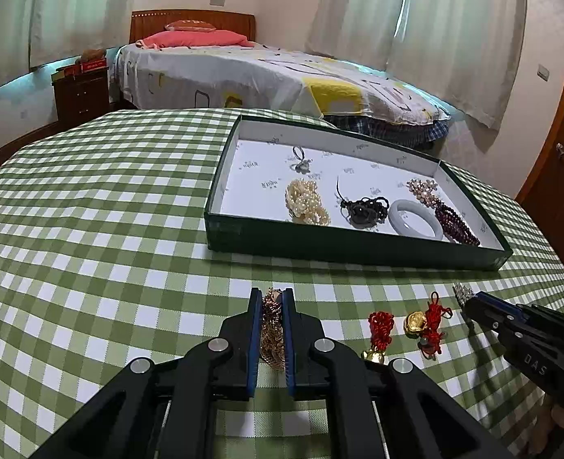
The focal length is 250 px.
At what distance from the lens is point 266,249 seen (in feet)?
0.589

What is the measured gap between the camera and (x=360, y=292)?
176mm

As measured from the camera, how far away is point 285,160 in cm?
30.0

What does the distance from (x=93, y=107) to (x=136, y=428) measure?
216.1 cm

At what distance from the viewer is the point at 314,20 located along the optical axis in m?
1.688

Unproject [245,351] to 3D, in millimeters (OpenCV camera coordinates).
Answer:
(-12, 41, 77)

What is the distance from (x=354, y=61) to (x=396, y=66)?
34.3 cm

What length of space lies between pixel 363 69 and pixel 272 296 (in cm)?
201.7

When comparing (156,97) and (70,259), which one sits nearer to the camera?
(70,259)

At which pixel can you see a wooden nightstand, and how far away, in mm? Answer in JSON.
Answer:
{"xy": [83, 93], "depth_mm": 1216}

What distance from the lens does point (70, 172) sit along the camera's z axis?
8.67 inches

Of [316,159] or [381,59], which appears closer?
[316,159]

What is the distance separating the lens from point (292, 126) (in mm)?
323

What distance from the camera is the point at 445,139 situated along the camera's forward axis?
1.426 m

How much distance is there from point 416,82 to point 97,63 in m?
2.310

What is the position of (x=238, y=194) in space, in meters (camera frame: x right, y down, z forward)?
(-0.041, -0.033, 0.233)

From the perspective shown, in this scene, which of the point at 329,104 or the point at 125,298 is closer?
the point at 125,298

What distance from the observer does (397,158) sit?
0.355 m
